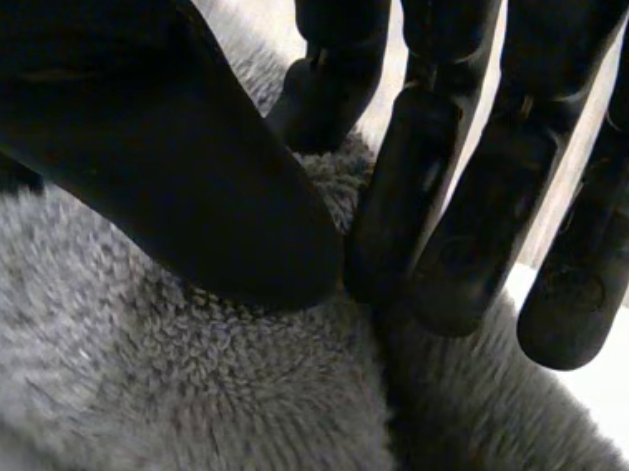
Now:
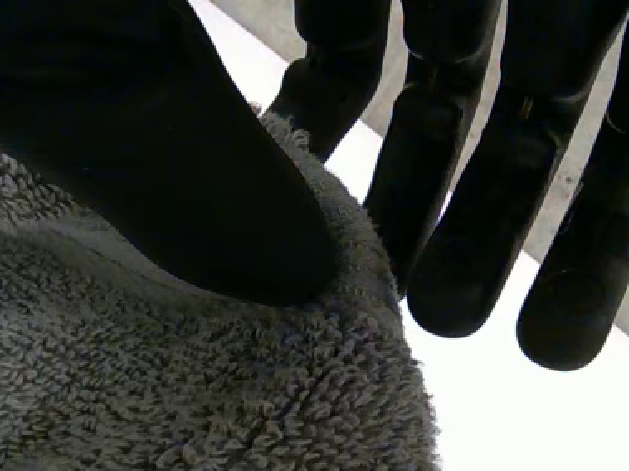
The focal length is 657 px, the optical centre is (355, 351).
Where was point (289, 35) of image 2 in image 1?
hidden
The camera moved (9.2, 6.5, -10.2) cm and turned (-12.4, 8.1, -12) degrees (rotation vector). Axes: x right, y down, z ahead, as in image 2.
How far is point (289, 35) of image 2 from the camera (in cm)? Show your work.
Match in image 1: hidden, so can't triangulate
Estimated depth ≈ 70.4 cm
